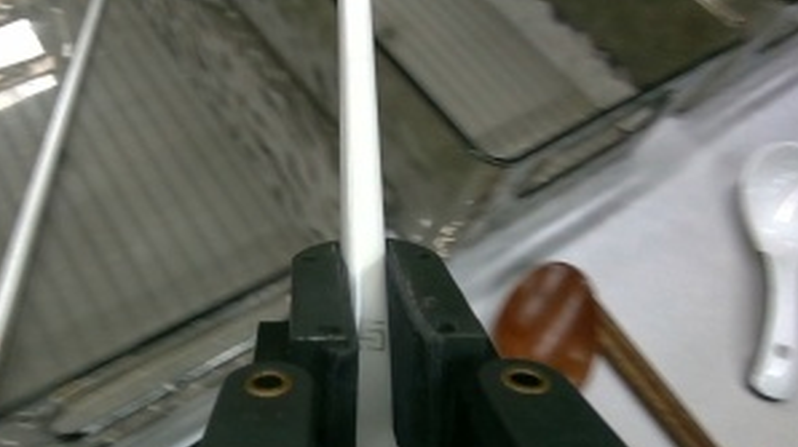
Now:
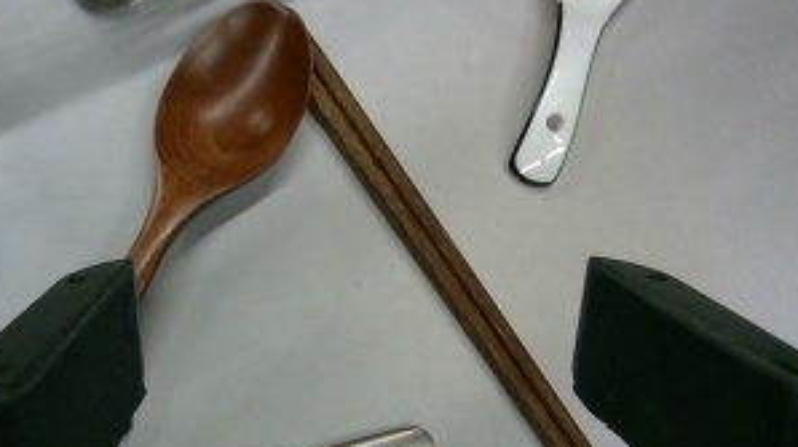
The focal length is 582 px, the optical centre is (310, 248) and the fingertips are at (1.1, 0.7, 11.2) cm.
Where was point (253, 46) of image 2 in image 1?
[562, 300]
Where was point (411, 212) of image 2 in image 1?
[682, 425]
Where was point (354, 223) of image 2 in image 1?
[639, 433]
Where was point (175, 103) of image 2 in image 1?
[505, 342]
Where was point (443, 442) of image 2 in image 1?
out of view
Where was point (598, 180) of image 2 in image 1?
out of view
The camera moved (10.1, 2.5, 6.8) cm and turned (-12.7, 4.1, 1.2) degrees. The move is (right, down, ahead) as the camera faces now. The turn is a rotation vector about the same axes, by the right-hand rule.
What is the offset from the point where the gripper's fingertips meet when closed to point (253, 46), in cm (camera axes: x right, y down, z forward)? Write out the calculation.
In image 1: (562, 300)
Lens distortion: small
With the camera's turn undone = (562, 300) rotated by (12.7, -4.1, -1.2) degrees = (515, 166)
Disparity in x = 515 - 253 = 262 px
Pixels from centre = 515 - 310 = 205 px
Depth = (focal length × move right - pixels from centre × move ahead) / disparity = (582 × 10.1 - 205 × 6.8) / 262 = (5878.2 - 1394) / 262 = 4484.2 / 262 = 17.1 cm
Right of the camera = (x - centre x) × depth / focal length = (253 - 310) × 17.1 / 582 = -1.7 cm
Down from the camera = (y - centre y) × depth / focal length = (46 - 248) × 17.1 / 582 = -5.9 cm
From the fingertips = (right, down, depth) - fingertips = (-1.7, -5.9, 17.1) - (1.1, 0.7, 11.2) = (-2.8, -6.6, 5.9) cm
Would closing now pinch that exact spot? no
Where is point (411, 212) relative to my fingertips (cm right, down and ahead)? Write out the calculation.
In image 1: (682, 425)
Lens distortion: small
With the camera's turn undone = (682, 425) rotated by (12.7, -4.1, -1.2) degrees = (615, 280)
Disparity in x = 615 - 411 = 204 px
Pixels from centre = 615 - 310 = 305 px
Depth = (focal length × move right - pixels from centre × move ahead) / disparity = (582 × 10.1 - 305 × 6.8) / 204 = (5878.2 - 2074) / 204 = 3804.2 / 204 = 18.6 cm
Right of the camera = (x - centre x) × depth / focal length = (411 - 310) × 18.6 / 582 = 3.2 cm
Down from the camera = (y - centre y) × depth / focal length = (212 - 248) × 18.6 / 582 = -1.2 cm
From the fingertips = (right, down, depth) - fingertips = (3.2, -1.2, 18.6) - (1.1, 0.7, 11.2) = (2.1, -1.9, 7.4) cm
Would closing now pinch that exact spot? no
